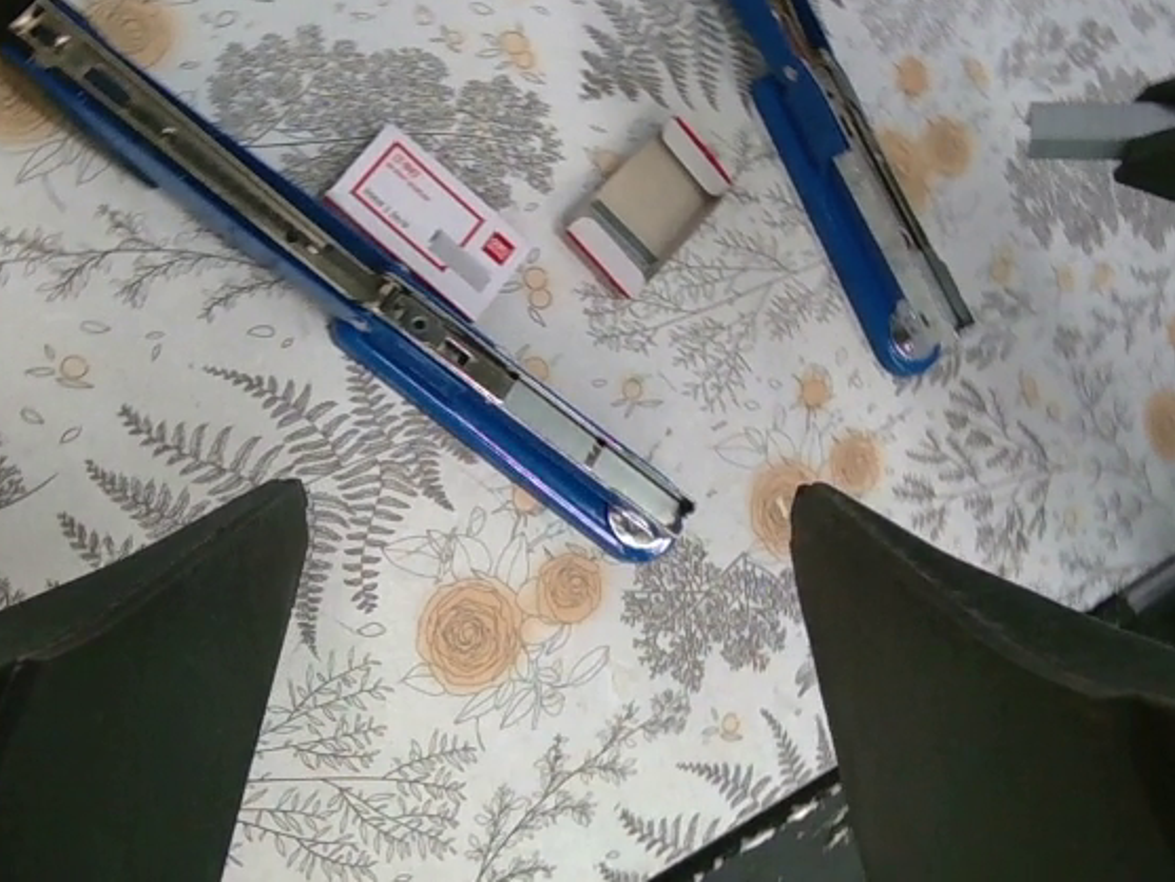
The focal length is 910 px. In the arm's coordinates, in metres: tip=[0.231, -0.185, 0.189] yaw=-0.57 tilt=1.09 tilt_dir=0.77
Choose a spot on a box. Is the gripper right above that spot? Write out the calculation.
Box: at (399, 195)
Going straight down, the gripper lands at: (348, 522)
Offset right in the picture ≈ 0.011 m
Offset up in the picture ≈ 0.114 m
Picture right, in the arm's axes = (cos(yaw), sin(yaw)) = (cos(-0.57), sin(-0.57)) = (0.842, -0.540)
Picture up, in the arm's axes = (-sin(yaw), cos(yaw)) = (0.540, 0.842)
Move = offset right · picture right + offset up · picture up = 0.011 · (0.842, -0.540) + 0.114 · (0.540, 0.842) = (0.071, 0.090) m
Goal = tip + move = (0.231, -0.185) + (0.071, 0.090) = (0.302, -0.095) m
Length of the move = √(0.071² + 0.090²) = 0.115 m
Lined up (within 0.02 m)? 0.115 ≥ 0.02, so no
